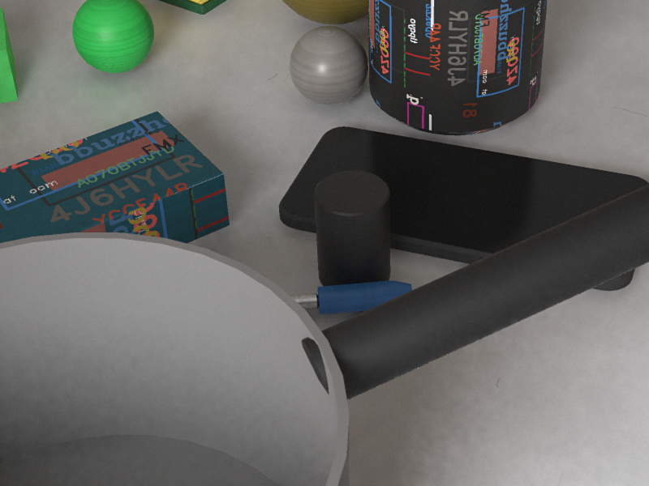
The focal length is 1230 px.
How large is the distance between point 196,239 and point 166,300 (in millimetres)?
140

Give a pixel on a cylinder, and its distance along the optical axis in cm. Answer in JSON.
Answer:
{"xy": [353, 228], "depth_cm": 48.6}

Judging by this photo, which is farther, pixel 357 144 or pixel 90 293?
pixel 357 144

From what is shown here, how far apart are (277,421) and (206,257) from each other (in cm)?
6.3

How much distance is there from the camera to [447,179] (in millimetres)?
558

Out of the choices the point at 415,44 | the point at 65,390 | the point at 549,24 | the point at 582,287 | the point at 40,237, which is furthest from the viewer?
the point at 549,24

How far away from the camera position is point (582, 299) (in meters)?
0.504

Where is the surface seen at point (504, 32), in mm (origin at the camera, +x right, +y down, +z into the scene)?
(82, -96, 562)

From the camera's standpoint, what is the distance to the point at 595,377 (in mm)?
470

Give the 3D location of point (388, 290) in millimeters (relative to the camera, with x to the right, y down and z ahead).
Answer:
(26, 19, 497)

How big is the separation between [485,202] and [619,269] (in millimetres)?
180

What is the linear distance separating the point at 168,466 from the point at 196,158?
15.6cm

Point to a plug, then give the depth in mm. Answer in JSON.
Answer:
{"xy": [352, 296], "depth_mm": 496}

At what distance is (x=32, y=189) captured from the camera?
528mm

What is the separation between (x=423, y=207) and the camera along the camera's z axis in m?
0.543

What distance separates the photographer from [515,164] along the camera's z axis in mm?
566

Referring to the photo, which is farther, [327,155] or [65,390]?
[327,155]

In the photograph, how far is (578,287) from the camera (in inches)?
14.34

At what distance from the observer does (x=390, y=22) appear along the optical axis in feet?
1.874
